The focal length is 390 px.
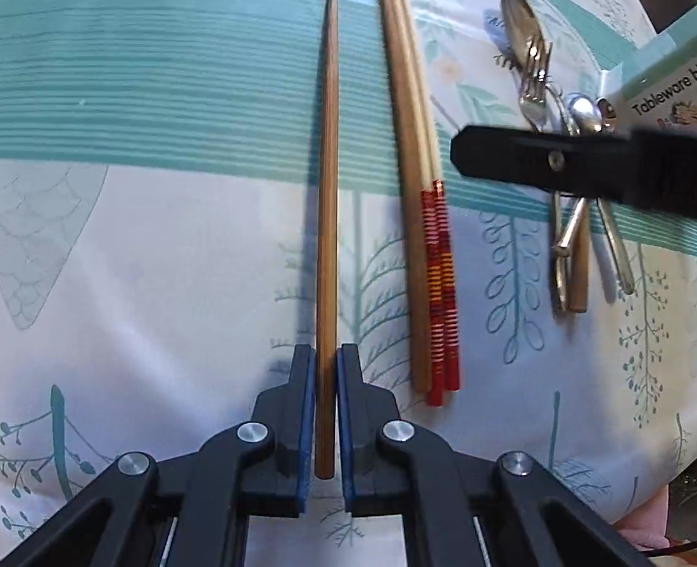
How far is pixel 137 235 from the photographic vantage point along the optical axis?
0.141 metres

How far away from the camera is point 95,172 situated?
0.137m

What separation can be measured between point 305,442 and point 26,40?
23.2 cm

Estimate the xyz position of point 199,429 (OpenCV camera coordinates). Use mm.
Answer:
(-58, 58, 139)

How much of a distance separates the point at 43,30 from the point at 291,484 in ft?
0.774

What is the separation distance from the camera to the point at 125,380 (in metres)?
0.131

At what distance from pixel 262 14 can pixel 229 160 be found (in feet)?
0.286

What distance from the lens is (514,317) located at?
0.625 ft

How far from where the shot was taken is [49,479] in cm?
11.5

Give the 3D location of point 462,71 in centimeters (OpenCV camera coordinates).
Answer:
(6.8, -12.2, 19.7)

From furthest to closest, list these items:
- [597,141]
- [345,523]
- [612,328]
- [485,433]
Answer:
1. [612,328]
2. [485,433]
3. [345,523]
4. [597,141]

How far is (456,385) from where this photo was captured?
165 mm

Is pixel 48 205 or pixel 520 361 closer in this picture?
pixel 48 205

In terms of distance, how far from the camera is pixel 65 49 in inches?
5.18

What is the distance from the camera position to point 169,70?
149 mm

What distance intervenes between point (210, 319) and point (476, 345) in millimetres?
122

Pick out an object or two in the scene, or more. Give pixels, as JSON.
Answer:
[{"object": "green holder", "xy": [680, 92]}]

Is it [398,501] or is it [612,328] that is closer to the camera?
[398,501]
